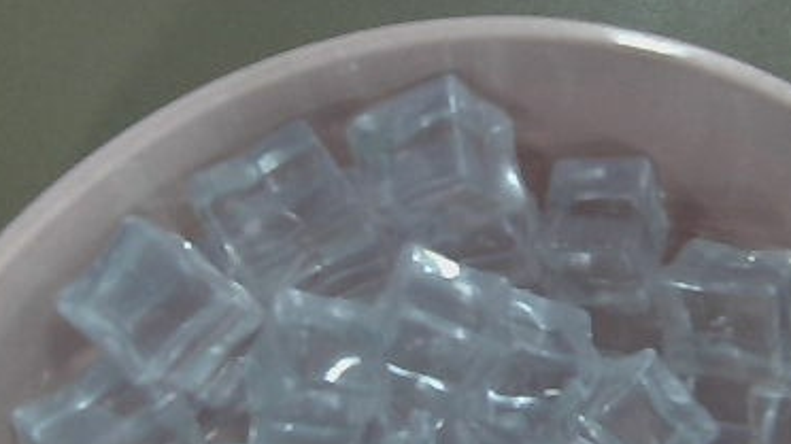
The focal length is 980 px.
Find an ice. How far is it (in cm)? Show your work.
Pixel: (154, 302)
Endpoints: (98, 257), (225, 367)
Apparent size = √((225 − 98)² + (367 − 257)²) = 168 px
True size ≈ 3.0 cm
Depth = focal length × true size / apparent size = 980 × 3.0 / 168 = 17.5 cm
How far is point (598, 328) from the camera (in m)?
0.197
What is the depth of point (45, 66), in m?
0.240
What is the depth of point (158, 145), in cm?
15.4
